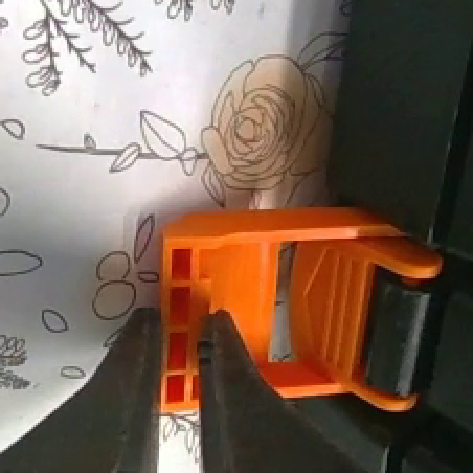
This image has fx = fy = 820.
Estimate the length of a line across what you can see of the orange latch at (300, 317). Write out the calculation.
Actual span ≈ 3.7 cm
Endpoints: (300, 210), (301, 396)
Span in pixels = √((301 - 300)² + (396 - 210)²) = 186 px
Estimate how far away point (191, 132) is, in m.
0.140
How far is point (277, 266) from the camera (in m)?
0.164
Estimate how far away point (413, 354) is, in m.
0.146
